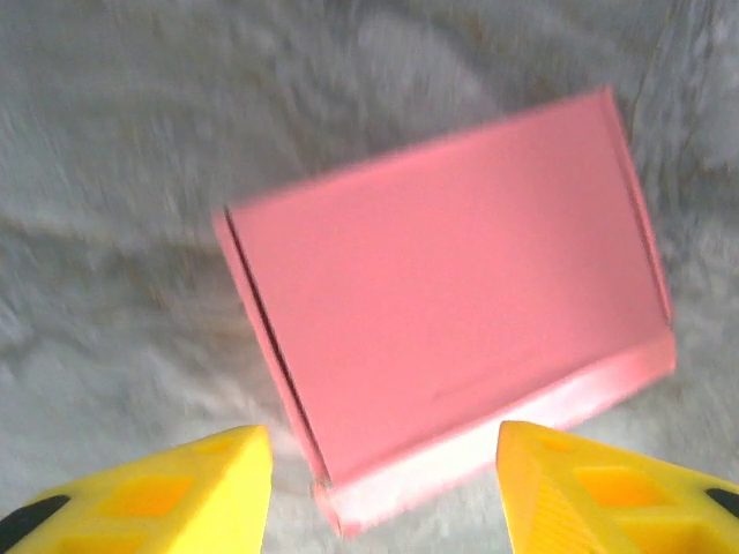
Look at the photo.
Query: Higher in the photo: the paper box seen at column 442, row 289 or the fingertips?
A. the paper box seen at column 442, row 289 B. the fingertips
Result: A. the paper box seen at column 442, row 289
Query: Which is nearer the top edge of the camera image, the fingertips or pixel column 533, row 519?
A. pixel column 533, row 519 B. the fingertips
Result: B. the fingertips
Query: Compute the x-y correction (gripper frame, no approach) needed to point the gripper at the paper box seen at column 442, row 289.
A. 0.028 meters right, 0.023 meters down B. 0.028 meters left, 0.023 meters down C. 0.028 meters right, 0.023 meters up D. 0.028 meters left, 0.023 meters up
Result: A. 0.028 meters right, 0.023 meters down
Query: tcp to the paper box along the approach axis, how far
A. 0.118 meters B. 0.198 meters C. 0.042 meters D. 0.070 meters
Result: A. 0.118 meters
